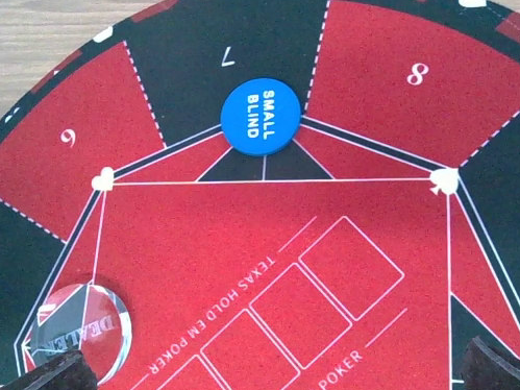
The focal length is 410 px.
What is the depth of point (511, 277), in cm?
20.2
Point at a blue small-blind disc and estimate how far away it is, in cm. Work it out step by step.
Pixel: (260, 119)
Opposite edges: (221, 117), (300, 117)
Span in pixels = 300 - 221 = 79 px
True span ≈ 4.8 cm
Distance = focal length × true span / span in pixels = 410 × 4.8 / 79 = 24.9 cm
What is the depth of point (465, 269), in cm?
20.7
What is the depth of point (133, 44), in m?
0.27
